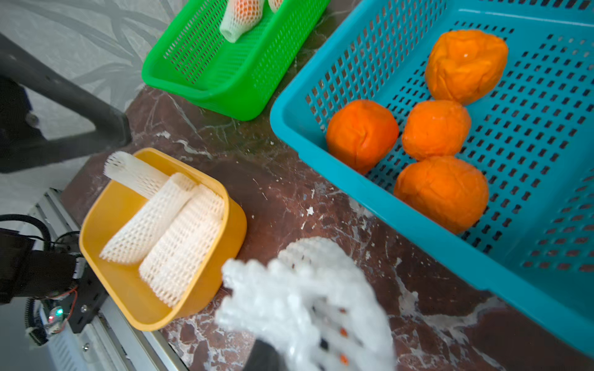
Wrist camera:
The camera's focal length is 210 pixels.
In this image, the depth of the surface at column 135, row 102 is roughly 54.9 centimetres.
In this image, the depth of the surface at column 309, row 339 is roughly 6.9 centimetres.
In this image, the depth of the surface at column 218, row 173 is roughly 34.7 centimetres.
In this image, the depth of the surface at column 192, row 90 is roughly 29.1 centimetres.
